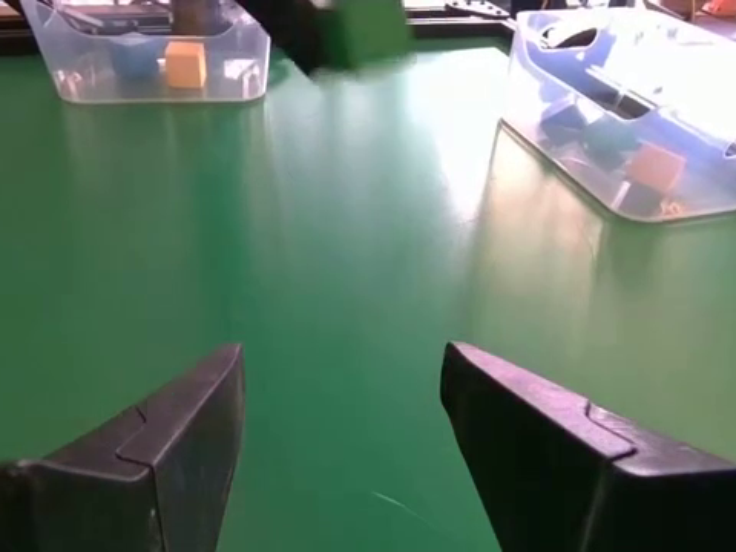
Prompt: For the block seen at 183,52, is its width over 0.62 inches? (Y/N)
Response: Y

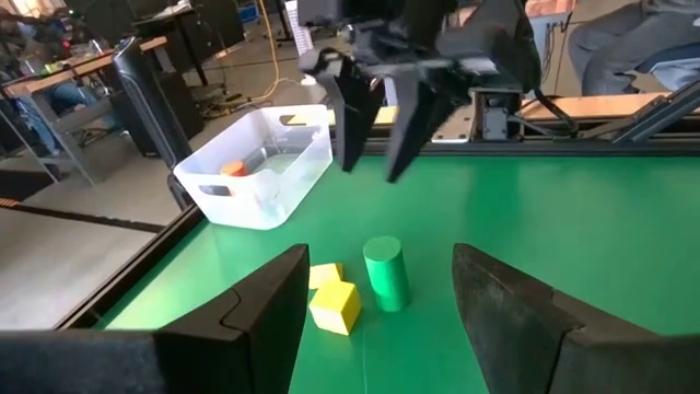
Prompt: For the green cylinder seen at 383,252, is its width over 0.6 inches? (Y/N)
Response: Y

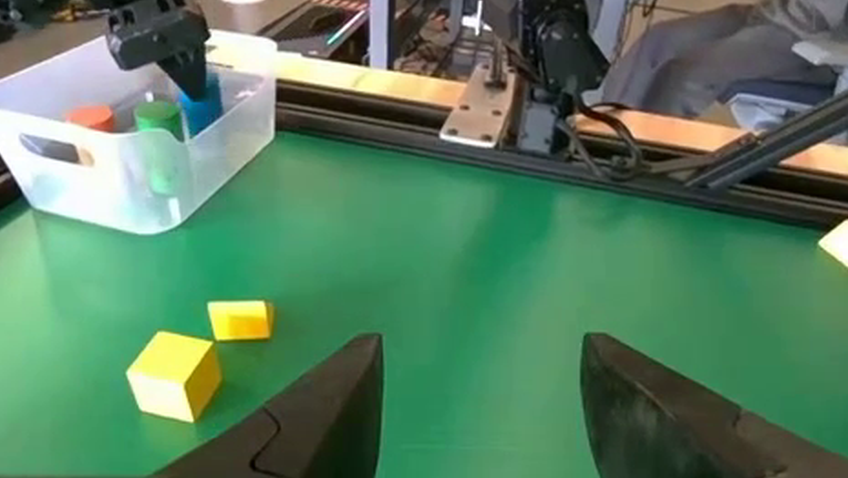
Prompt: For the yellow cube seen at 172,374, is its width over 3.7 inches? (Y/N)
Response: N

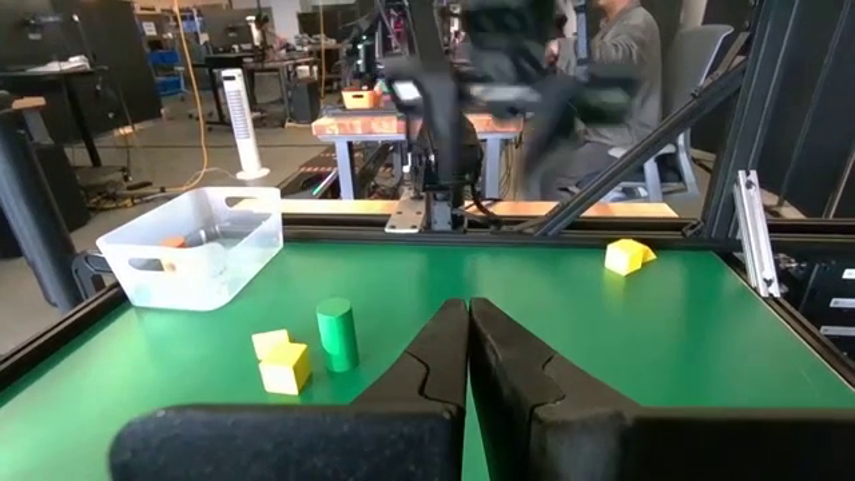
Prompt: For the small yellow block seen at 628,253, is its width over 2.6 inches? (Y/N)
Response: N

